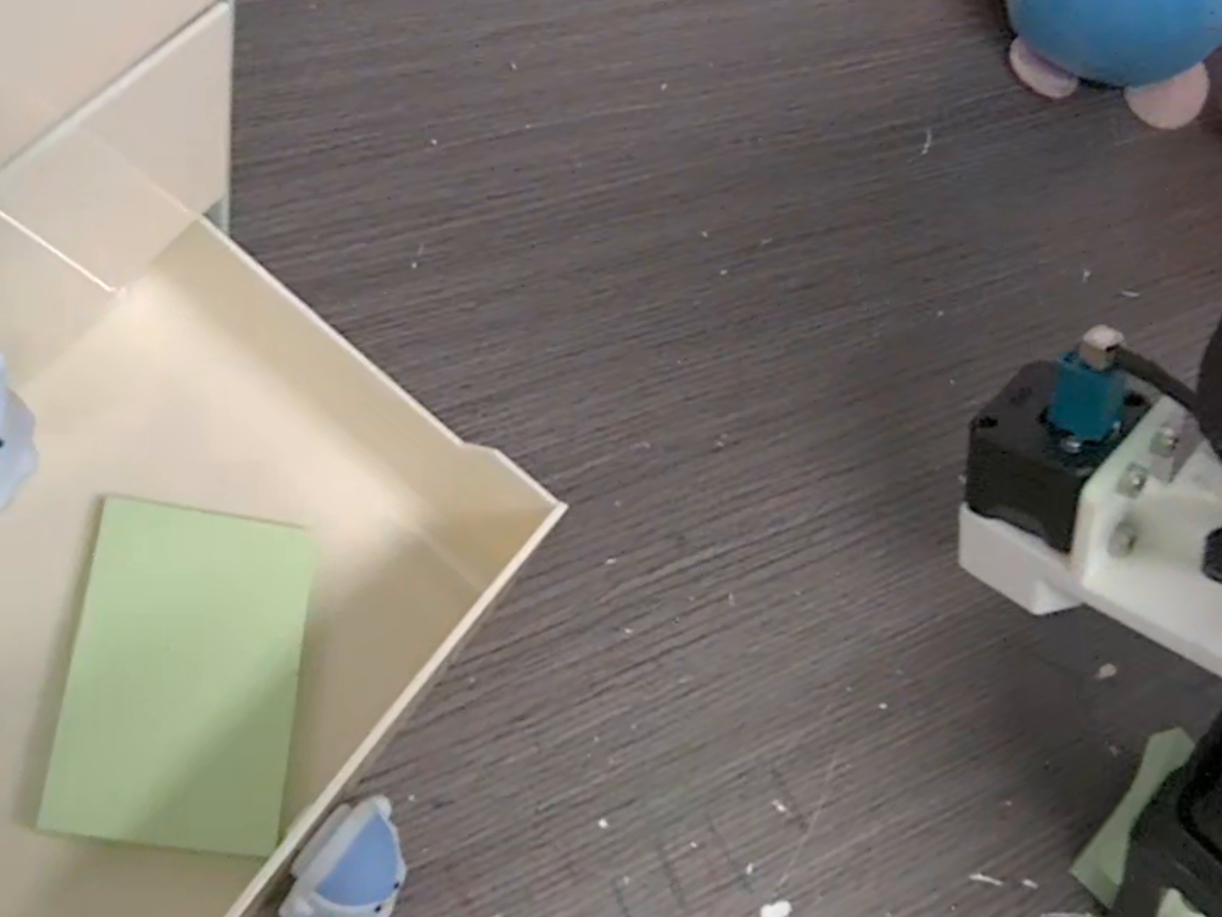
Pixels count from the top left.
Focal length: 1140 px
Where along the depth axis is the light green sticky note located at <175, 719>, counting from the camera (cm)? Number only.
Answer: 26.8
In the real world, how long is the light green sticky note located at <175, 719> (cm)? Number only.
Answer: 7.7
Edge to edge, how wide is the light green sticky note located at <175, 719> (cm)? Number only.
Answer: 5.3
